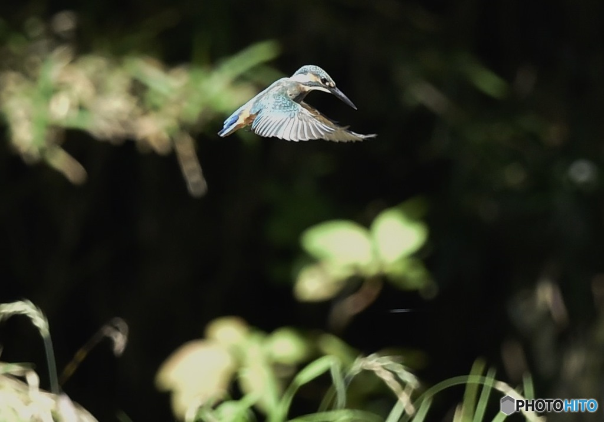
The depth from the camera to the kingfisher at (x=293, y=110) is 4.0 ft.
